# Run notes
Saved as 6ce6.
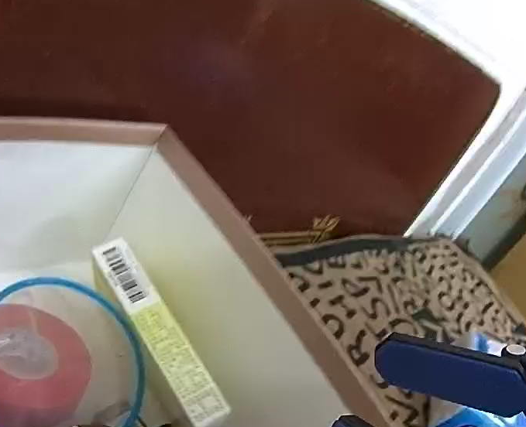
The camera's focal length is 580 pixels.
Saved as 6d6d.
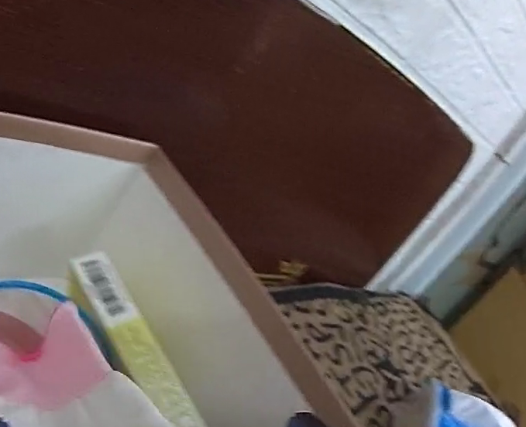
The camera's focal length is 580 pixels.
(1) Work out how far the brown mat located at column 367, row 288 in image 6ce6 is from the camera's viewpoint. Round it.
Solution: That's 22 inches.
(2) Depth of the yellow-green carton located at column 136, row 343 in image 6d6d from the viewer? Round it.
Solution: I'd say 11 inches.
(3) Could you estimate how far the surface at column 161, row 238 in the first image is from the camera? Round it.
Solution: Depth: 13 inches.
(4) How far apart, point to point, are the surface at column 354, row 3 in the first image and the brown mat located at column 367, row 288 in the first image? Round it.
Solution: Close to 11 inches.
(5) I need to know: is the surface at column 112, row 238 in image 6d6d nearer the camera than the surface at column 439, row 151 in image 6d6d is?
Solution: Yes.
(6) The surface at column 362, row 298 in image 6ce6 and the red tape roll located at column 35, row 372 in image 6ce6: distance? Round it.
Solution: roughly 14 inches
